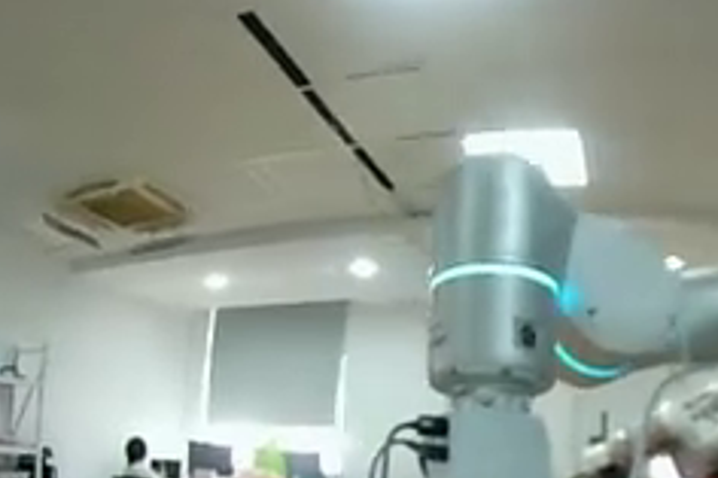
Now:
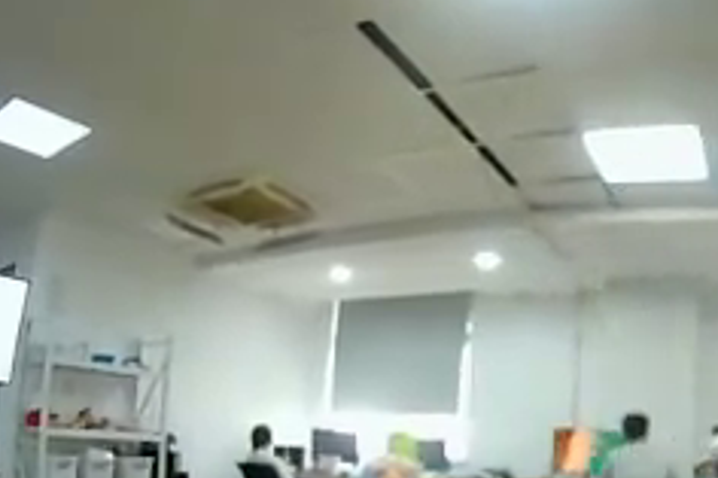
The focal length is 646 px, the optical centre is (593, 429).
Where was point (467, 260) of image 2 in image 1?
[343, 267]
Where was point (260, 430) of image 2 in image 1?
[135, 443]
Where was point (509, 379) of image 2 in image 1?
[386, 390]
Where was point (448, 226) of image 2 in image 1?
[325, 232]
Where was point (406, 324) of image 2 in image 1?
[282, 333]
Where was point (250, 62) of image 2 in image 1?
[132, 54]
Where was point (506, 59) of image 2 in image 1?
[388, 56]
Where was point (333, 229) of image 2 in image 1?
[209, 233]
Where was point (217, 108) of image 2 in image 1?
[97, 102]
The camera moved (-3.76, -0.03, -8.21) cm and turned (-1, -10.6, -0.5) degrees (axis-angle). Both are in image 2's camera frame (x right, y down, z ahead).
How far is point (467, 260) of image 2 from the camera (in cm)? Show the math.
In image 1: (343, 267)
Lens distortion: too large to triangulate
Depth ≈ 480.5 cm
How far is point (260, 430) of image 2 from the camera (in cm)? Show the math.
In image 1: (135, 443)
Lens distortion: too large to triangulate
Depth ≈ 498.5 cm
